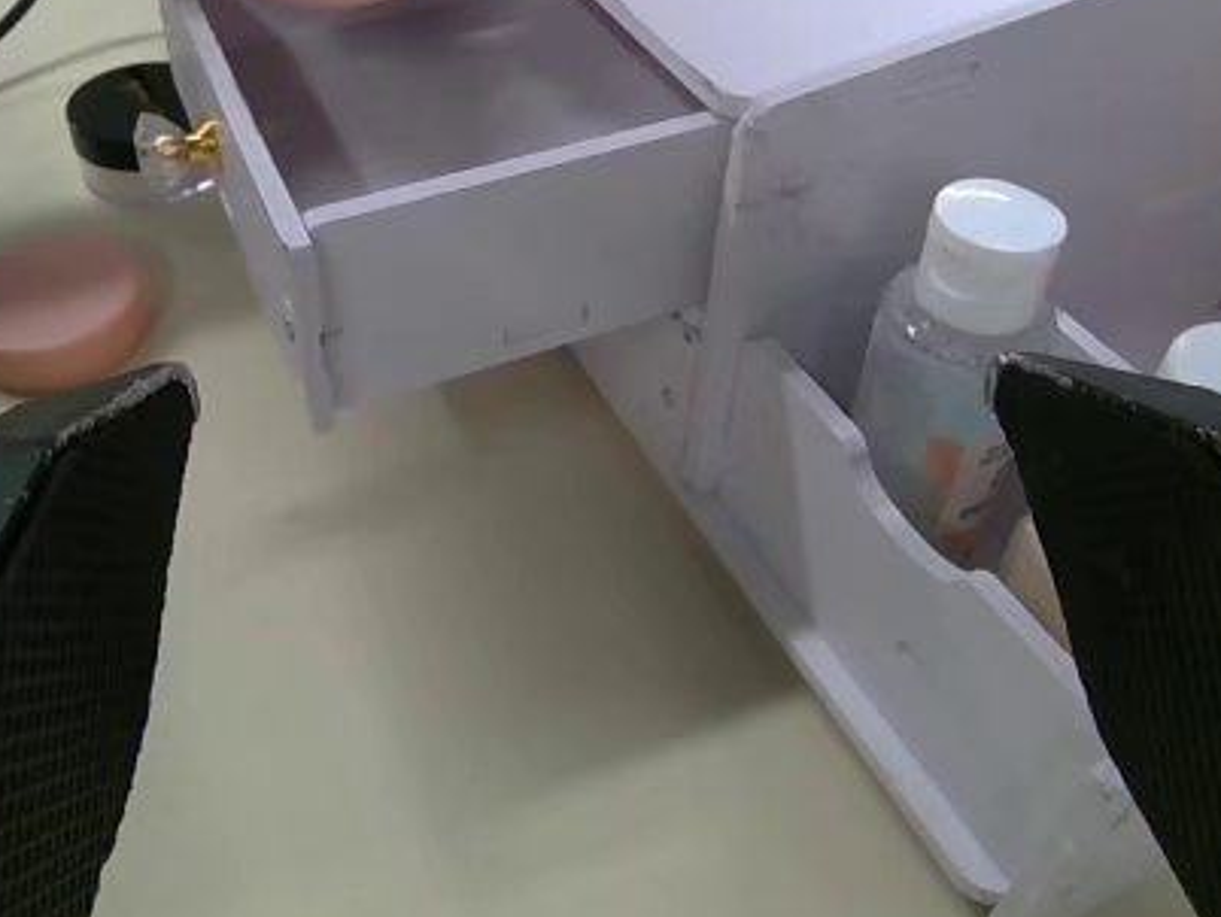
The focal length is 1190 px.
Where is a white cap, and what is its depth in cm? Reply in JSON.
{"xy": [991, 247], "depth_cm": 20.1}
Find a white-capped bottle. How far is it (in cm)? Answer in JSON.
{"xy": [964, 308], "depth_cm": 20.9}
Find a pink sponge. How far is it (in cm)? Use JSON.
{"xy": [53, 314], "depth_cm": 33.4}
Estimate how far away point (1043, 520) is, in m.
0.096
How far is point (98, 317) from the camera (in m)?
0.333
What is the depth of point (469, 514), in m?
0.297
